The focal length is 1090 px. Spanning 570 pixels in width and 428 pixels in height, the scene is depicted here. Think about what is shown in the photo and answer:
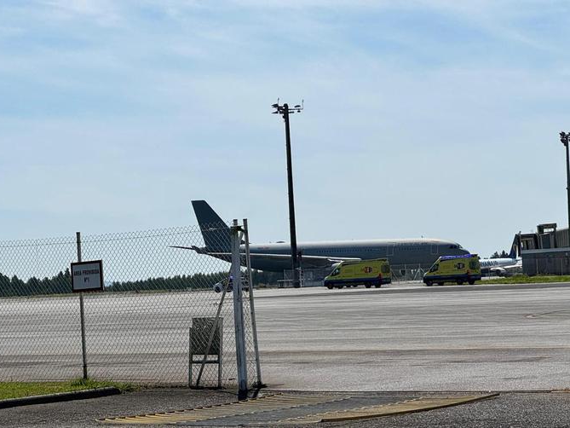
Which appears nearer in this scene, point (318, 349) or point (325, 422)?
point (325, 422)

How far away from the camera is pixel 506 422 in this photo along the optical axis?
30.4 ft

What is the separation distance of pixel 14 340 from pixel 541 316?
38.8ft

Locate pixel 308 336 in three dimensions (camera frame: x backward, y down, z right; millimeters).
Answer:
(-22308, 2509, 490)

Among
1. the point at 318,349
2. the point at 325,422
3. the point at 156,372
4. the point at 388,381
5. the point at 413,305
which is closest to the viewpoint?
the point at 325,422

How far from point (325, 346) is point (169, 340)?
14.1 feet

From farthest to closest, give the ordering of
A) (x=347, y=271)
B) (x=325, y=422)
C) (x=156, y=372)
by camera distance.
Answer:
(x=347, y=271), (x=156, y=372), (x=325, y=422)

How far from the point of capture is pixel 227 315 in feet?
73.1

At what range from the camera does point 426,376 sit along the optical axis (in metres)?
13.7

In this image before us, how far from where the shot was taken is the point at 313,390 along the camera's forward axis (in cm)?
1285

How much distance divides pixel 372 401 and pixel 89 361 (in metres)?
8.20

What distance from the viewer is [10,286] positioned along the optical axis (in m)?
15.9

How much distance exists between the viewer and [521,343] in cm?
1784

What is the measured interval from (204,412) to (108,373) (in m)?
5.02

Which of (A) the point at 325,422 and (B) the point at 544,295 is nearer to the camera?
(A) the point at 325,422

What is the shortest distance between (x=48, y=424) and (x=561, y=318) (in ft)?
50.2

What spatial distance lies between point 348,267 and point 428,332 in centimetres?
4795

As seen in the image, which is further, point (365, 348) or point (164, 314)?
point (365, 348)

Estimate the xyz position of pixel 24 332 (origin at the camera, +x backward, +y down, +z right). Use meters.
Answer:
(-25.46, 2.76, -6.05)

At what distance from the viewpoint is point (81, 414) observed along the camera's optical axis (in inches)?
443

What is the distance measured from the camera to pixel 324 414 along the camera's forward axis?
408 inches

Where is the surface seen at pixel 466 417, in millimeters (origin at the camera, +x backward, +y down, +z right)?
(-9713, 1823, 1628)

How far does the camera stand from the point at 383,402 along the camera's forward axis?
11.2m
